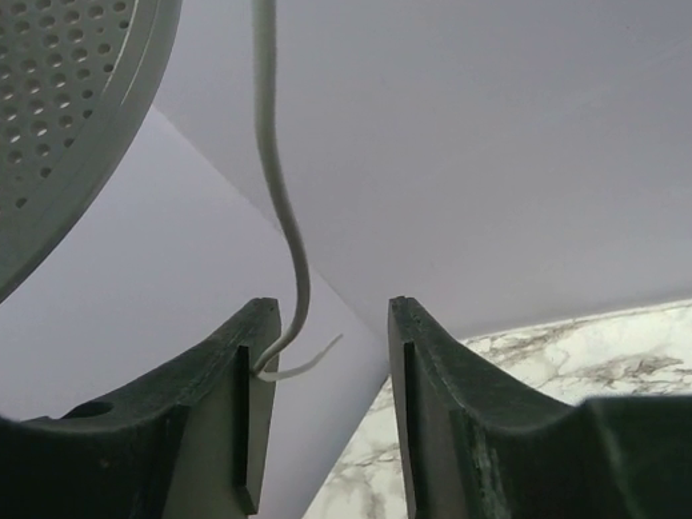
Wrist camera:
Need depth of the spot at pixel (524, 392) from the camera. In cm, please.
8.1cm
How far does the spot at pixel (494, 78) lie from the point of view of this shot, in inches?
18.8in
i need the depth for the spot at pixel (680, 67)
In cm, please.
39.0cm
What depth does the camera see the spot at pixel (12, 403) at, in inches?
23.2in
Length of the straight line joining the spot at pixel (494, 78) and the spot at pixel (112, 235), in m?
0.514m
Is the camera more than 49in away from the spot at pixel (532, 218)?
no
